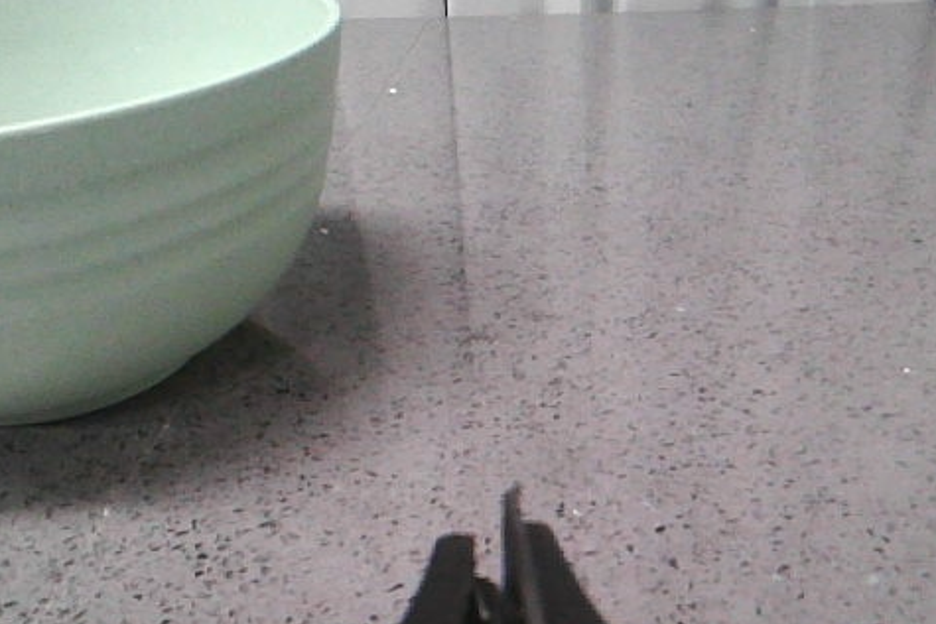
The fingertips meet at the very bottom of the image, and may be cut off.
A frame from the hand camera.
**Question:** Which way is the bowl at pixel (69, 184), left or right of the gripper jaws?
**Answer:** Left.

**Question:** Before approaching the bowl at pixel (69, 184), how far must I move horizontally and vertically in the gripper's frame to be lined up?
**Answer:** Left by 9 centimetres, then up by 3 centimetres.

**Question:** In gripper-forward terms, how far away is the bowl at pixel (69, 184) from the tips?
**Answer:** About 10 centimetres.

